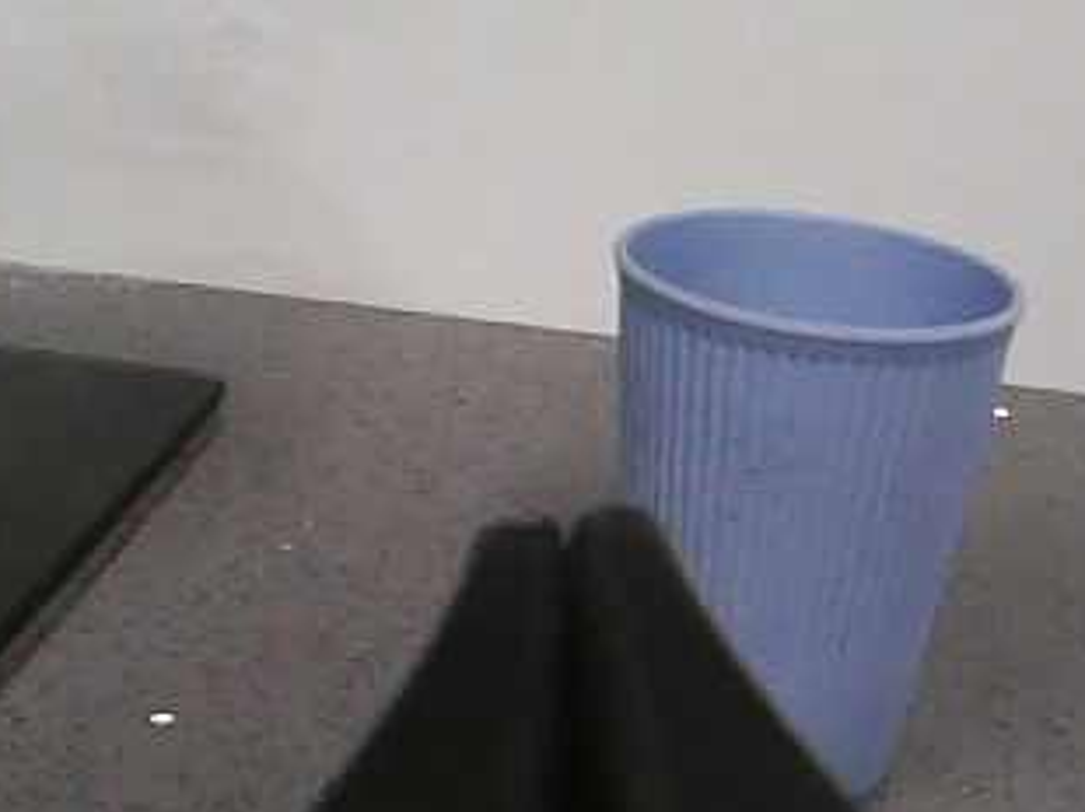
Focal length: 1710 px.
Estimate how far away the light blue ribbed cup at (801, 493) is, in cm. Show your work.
Physical size ≈ 6.8 cm
Endpoints: (622, 449), (961, 534)
Apparent size = √((961 − 622)² + (534 − 449)²) = 349 px
Depth = focal length × physical size ÷ apparent size = 1710 × 6.8 ÷ 349 = 33.3 cm
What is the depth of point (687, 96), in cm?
59.4
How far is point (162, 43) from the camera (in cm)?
60.7
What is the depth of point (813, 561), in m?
0.320
